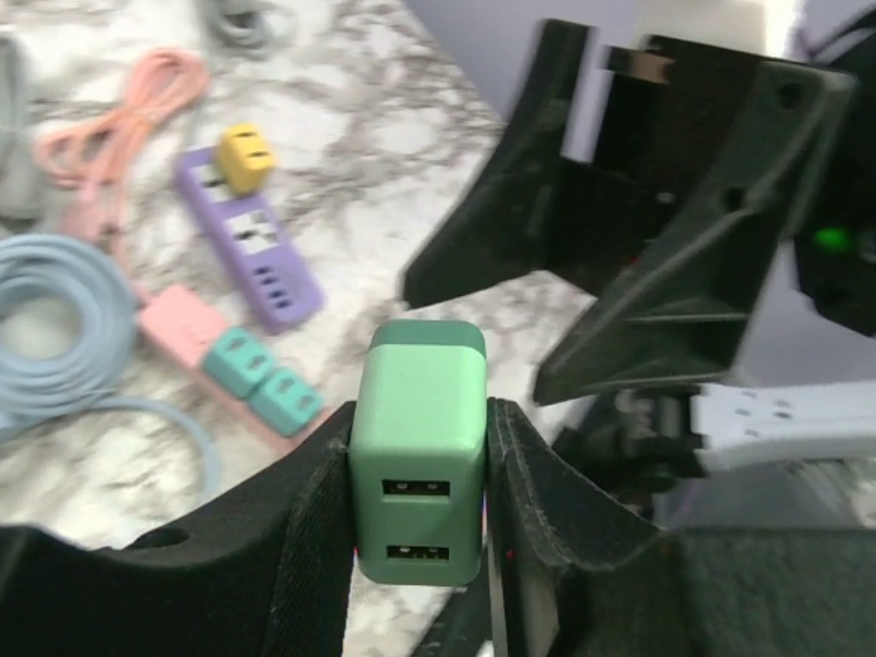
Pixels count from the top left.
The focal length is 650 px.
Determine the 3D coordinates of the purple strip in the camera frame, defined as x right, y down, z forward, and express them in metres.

-0.162, -0.064, 0.512

